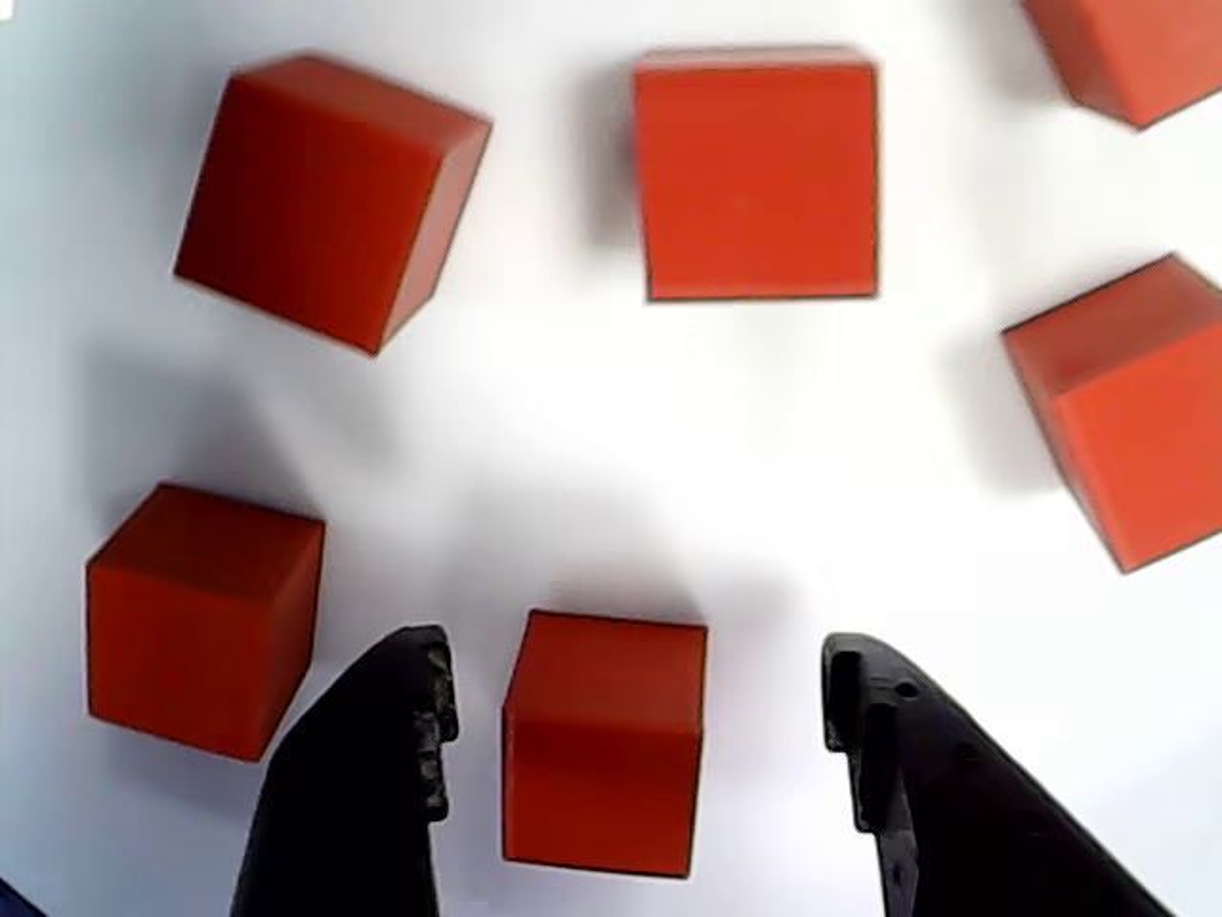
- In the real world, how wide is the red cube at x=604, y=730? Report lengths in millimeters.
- 19 mm
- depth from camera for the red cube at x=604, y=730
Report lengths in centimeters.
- 10.0 cm
